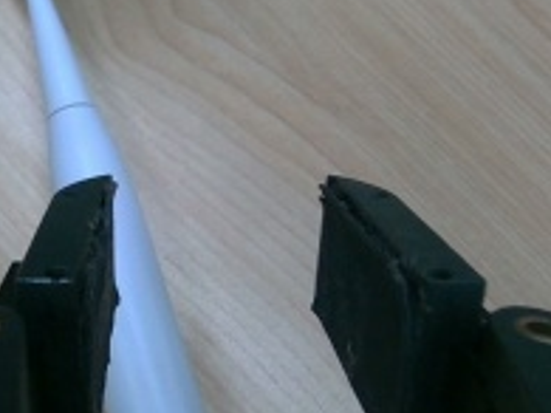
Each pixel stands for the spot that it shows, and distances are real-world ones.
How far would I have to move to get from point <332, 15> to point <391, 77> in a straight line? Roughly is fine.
3 cm.

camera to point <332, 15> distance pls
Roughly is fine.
23 cm.

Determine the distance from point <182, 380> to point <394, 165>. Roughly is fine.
10 cm.

